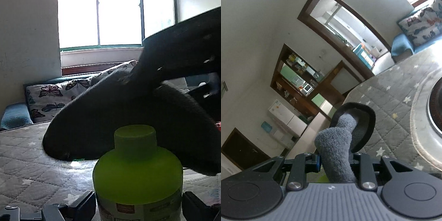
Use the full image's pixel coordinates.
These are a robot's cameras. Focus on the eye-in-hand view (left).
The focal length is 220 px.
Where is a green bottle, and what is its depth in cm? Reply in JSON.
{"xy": [137, 188], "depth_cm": 11.3}
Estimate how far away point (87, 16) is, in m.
2.402
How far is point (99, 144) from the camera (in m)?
0.159
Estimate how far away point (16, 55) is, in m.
1.577
